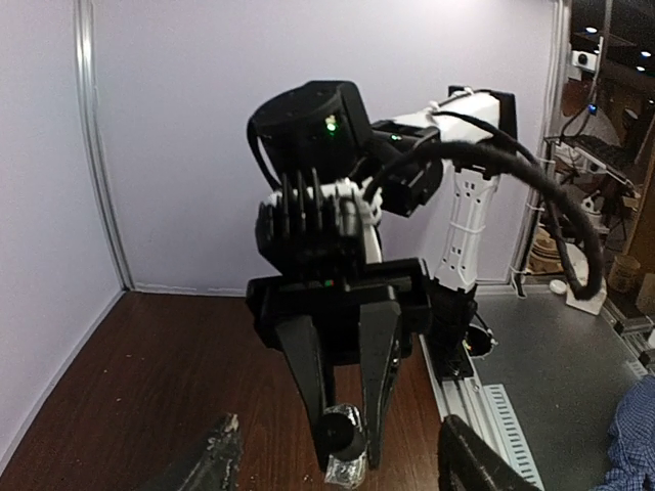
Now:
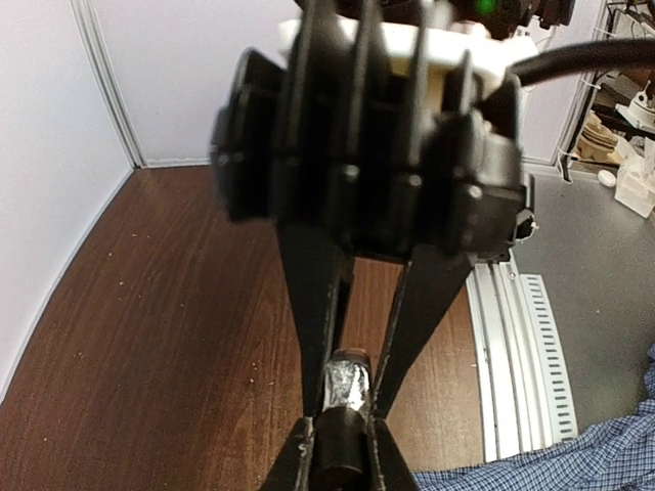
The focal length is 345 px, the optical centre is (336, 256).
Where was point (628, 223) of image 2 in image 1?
[581, 323]
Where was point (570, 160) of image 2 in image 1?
[523, 276]
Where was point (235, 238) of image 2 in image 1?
[227, 367]
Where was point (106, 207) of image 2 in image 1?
[99, 324]
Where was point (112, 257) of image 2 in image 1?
[107, 374]
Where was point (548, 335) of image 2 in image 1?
[513, 433]
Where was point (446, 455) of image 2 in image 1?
out of view
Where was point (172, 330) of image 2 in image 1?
[172, 447]
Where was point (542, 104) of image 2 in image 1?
[493, 232]
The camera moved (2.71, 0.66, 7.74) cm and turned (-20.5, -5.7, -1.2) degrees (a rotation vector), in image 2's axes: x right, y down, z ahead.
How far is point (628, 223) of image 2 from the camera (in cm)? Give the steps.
Match in image 1: (581, 323)
Lens distortion: too large to triangulate
Estimated depth ≈ 53.9 cm
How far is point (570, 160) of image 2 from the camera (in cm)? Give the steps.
Match in image 1: (523, 276)
Lens distortion: too large to triangulate
Estimated depth ≈ 65.4 cm
